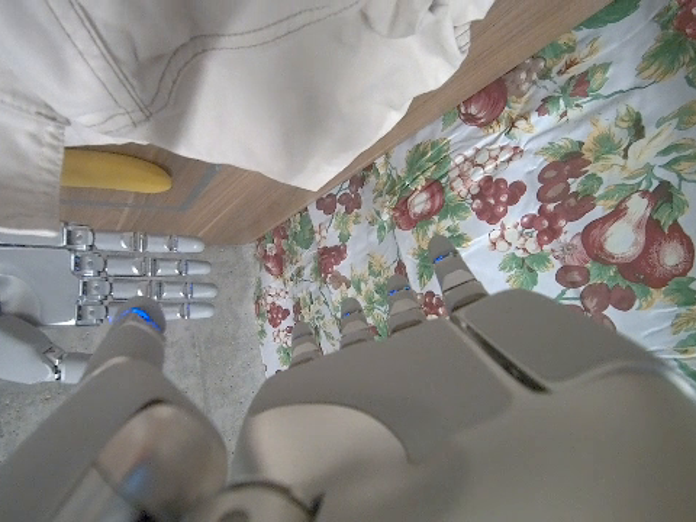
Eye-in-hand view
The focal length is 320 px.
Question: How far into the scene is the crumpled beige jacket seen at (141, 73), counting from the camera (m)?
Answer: 0.137 meters

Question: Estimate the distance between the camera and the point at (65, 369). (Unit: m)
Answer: 0.239 meters

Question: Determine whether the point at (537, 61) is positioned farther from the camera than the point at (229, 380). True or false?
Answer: false

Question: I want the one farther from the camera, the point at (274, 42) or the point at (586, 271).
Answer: the point at (586, 271)

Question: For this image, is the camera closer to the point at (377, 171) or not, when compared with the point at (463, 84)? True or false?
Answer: false

